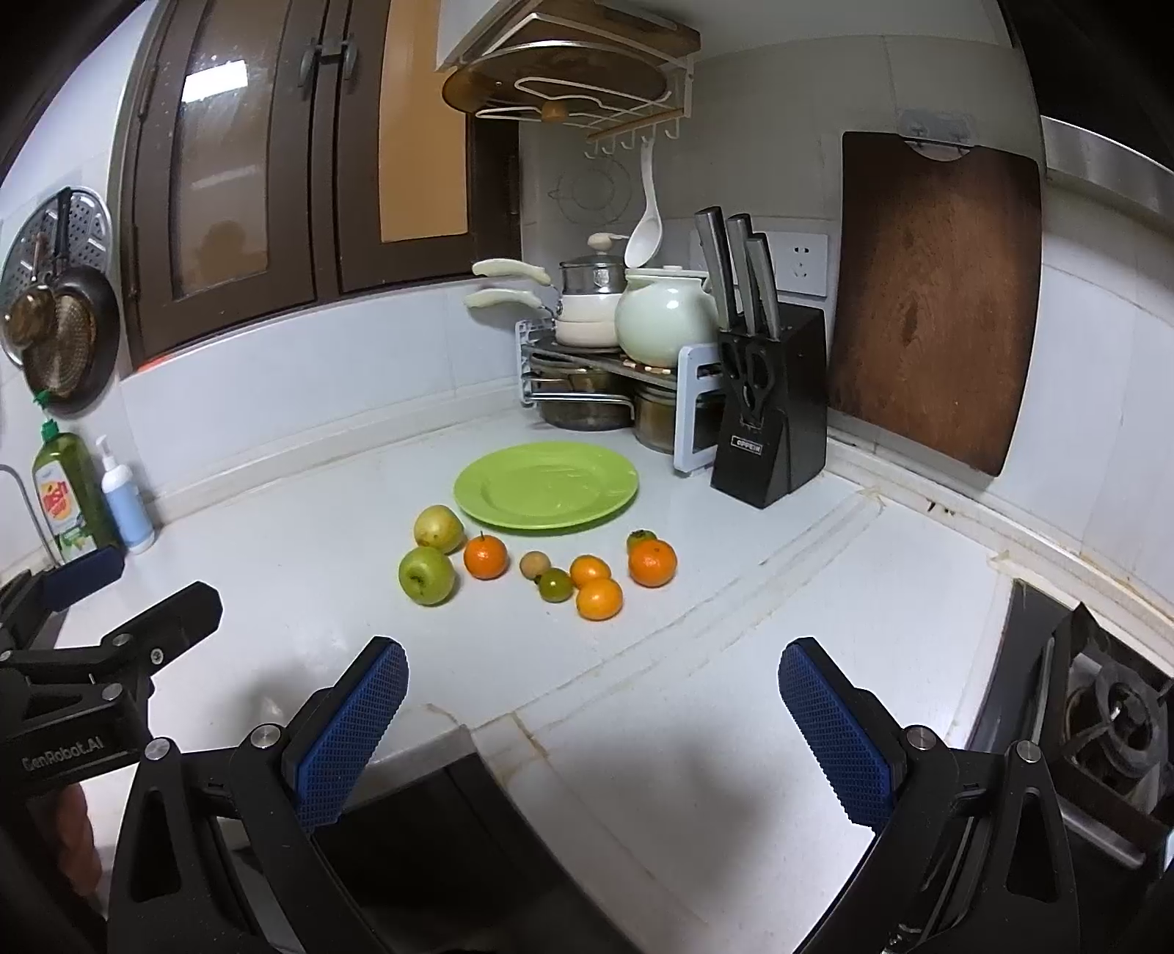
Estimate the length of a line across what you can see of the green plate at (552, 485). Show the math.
Real span ~ 22.0 cm
Opposite edges: (454, 486), (637, 486)
Span in the image = 637 - 454 = 183 px
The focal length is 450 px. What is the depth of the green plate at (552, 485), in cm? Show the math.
Depth = focal length * real span / span in the image = 450 * 22.0 / 183 = 54.1 cm
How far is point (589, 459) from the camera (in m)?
0.601
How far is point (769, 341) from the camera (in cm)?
40.7
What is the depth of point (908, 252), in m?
0.373
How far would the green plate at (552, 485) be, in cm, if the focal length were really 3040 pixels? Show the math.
Depth = focal length * real span / span in the image = 3040 * 22.0 / 183 = 365.5 cm
